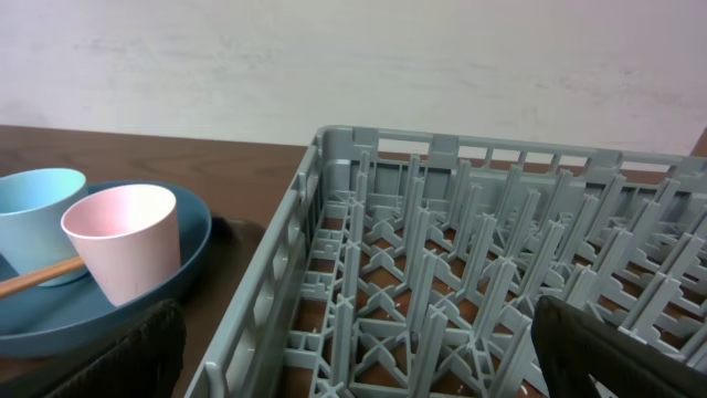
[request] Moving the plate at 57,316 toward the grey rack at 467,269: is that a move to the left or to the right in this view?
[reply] Right
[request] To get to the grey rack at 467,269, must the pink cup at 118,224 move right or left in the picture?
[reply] Right
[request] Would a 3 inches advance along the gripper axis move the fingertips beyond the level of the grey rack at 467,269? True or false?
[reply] False
